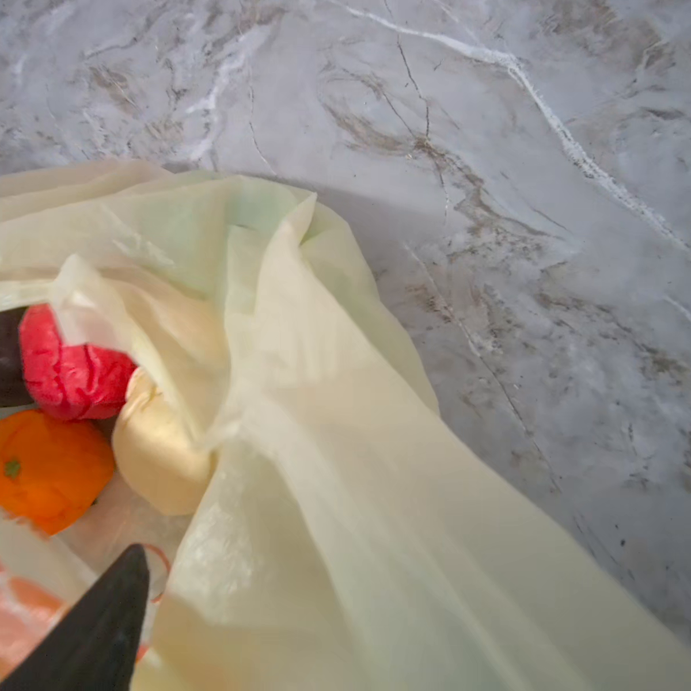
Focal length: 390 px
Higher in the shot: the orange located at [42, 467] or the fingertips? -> The orange located at [42, 467].
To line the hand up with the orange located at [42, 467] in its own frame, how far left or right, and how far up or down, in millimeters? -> 130 left; 57 down
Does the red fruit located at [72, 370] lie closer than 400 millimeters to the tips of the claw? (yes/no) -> Yes.
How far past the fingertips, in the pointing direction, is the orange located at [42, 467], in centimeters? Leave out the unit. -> 9.1
